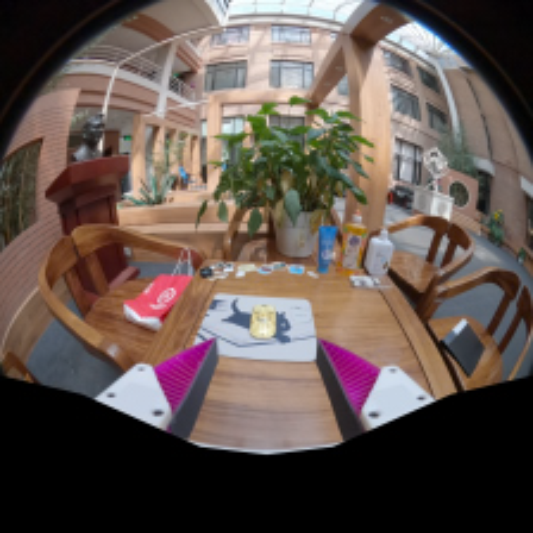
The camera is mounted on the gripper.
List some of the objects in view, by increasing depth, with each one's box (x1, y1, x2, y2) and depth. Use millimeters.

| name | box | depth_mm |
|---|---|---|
| blue bottle | [316, 226, 338, 274] | 636 |
| red bag | [124, 274, 193, 331] | 653 |
| wooden chair | [388, 214, 474, 314] | 998 |
| green potted plant | [209, 102, 374, 257] | 1083 |
| wooden chair | [224, 209, 343, 262] | 1496 |

